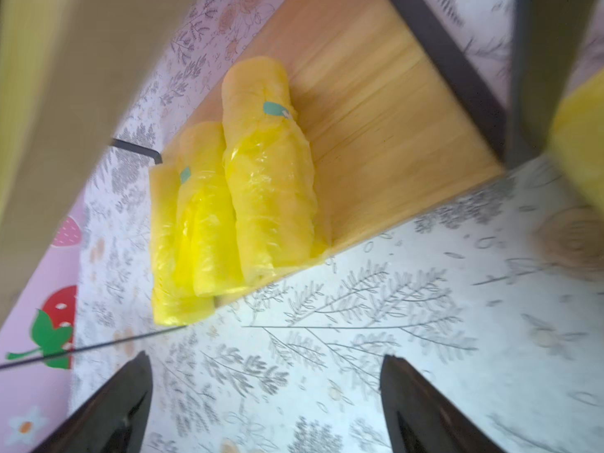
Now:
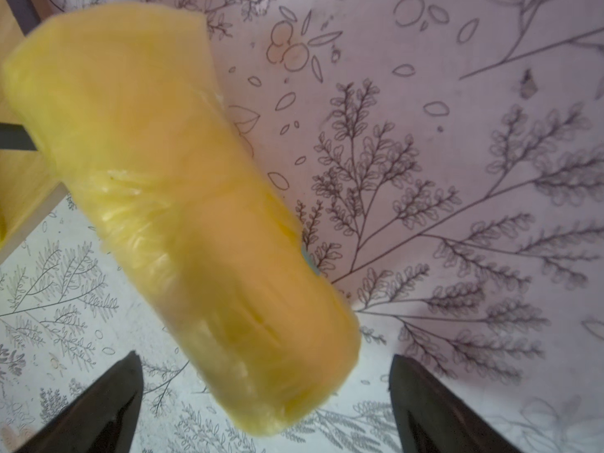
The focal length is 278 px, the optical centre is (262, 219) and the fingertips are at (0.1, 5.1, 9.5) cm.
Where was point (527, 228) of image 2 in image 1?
out of view
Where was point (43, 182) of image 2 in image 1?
[417, 199]
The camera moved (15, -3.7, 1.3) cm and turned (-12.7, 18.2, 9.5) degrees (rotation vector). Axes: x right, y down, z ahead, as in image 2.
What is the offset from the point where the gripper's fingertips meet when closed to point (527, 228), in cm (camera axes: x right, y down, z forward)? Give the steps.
In image 1: out of view, so can't triangulate
Depth by eye ≈ 8.6 cm
Right of the camera = (x − centre x) × depth / focal length = (527 − 262) × 8.6 / 278 = 8.2 cm
Down from the camera = (y − centre y) × depth / focal length = (228 − 219) × 8.6 / 278 = 0.3 cm
Offset = (right, down, depth) − fingertips = (8.2, 0.3, 8.6) − (0.1, 5.1, 9.5) = (8.1, -4.8, -0.9) cm
Is that point where the fingertips would close? no
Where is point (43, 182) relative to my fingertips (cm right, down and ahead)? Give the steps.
In image 1: (417, 199)
Lens distortion: small
Corrected for the turn = (417, 199) rotated by (12.7, -18.2, -9.5) degrees = (310, 124)
Parallax in x = 310 − 43 = 267 px
Pixels from centre = 310 − 262 = 48 px
Depth = (focal length × move right − pixels from centre × move ahead) / parallax = (278 × 15 − 48 × 1.3) / 267 = (4170 − 62.4) / 267 = 4107.6 / 267 = 15.4 cm
Right of the camera ≈ -12.2 cm
Down from the camera ≈ -1.9 cm
Offset = (right, down, depth) − fingertips = (-12.2, -1.9, 15.4) − (0.1, 5.1, 9.5) = (-12.3, -7.0, 5.9) cm
Is that point where the fingertips would close? no
